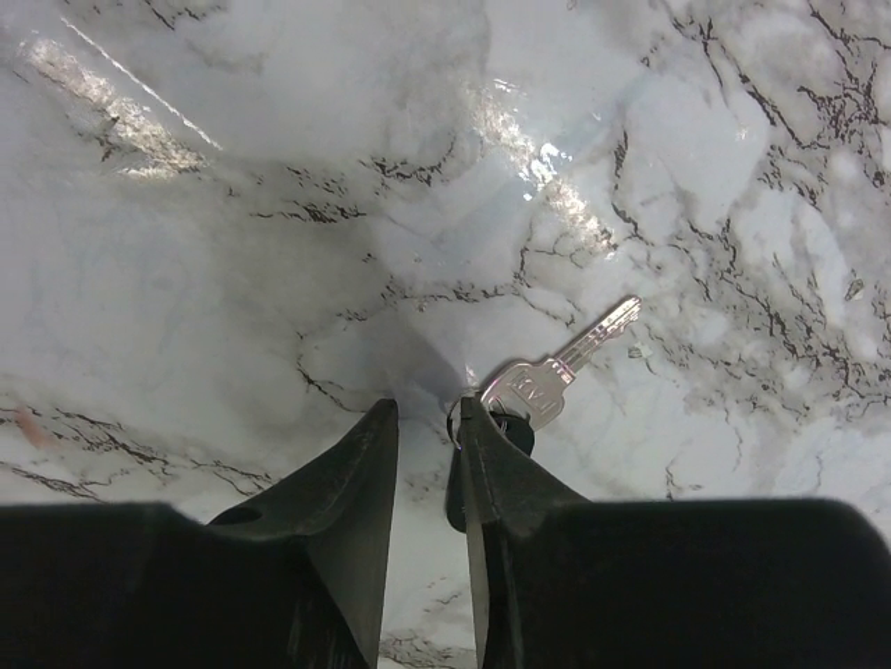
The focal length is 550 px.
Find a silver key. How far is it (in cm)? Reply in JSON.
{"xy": [557, 374], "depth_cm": 15.7}
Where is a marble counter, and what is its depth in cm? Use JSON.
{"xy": [209, 209], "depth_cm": 12.0}
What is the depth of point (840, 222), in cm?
15.0
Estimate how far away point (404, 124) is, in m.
0.119
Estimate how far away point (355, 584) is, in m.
0.090
